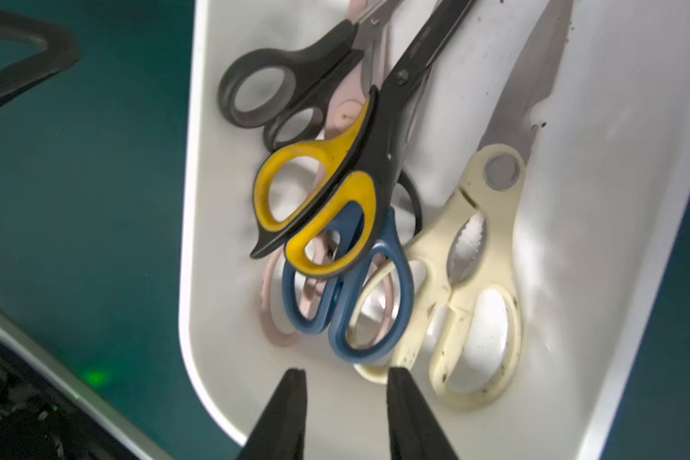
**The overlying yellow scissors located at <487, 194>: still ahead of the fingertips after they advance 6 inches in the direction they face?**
No

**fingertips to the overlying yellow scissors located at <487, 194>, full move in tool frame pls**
Right by 7.1 centimetres; up by 2.8 centimetres; forward by 7.4 centimetres

